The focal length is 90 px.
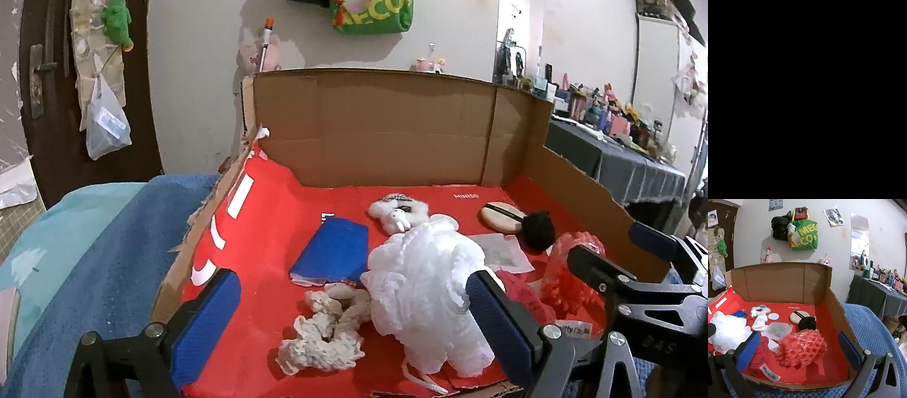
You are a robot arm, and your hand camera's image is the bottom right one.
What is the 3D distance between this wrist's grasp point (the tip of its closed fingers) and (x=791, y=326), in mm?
85

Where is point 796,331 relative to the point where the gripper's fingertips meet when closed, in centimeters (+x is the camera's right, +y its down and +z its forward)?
(-1.5, 2.9, 8.0)

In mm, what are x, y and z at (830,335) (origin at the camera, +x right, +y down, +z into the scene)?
(49, 77, 183)

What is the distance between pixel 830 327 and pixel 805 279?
160mm

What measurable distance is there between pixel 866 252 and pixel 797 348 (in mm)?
1422

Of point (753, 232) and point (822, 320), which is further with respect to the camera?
point (753, 232)

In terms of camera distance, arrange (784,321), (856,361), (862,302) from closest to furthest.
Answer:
(856,361) → (784,321) → (862,302)

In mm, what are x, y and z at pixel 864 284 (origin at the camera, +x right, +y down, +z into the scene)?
(625, -162, 883)

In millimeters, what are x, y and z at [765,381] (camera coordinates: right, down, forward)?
(-53, 110, 78)

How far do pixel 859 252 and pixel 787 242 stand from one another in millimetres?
955

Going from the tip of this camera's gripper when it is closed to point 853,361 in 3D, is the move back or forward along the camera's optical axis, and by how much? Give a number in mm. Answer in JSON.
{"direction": "back", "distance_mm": 62}

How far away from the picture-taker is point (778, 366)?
11.9 cm

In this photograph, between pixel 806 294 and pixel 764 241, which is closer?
pixel 806 294

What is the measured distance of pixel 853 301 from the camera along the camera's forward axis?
1.135 m

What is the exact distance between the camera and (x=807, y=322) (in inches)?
7.67

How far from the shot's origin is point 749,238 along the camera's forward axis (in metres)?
0.966

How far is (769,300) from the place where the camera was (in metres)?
0.312

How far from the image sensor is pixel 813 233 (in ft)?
2.770

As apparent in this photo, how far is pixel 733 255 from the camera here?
41.40 inches

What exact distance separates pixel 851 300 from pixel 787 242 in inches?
44.44

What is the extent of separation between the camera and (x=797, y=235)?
2.754ft

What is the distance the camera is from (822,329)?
0.690 ft

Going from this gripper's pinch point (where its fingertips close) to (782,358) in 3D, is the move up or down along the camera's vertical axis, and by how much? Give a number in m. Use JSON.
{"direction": "down", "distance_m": 0.048}

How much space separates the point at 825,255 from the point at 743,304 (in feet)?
3.511

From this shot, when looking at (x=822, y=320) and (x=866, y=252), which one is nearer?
(x=822, y=320)

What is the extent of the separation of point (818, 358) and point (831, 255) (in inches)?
46.41

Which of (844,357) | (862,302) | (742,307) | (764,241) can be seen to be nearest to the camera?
(844,357)
